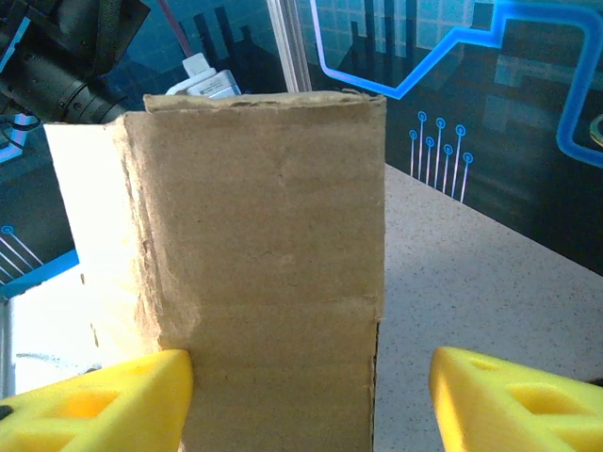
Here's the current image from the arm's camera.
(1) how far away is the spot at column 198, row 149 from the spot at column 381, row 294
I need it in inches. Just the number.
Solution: 2.1
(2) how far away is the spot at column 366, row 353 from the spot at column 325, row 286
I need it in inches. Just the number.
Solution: 0.8
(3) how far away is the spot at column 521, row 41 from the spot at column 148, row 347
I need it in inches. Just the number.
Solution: 19.0
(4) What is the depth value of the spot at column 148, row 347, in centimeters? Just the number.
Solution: 9.7
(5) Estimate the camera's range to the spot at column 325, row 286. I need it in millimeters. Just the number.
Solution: 85
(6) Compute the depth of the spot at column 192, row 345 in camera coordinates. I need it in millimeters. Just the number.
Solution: 89
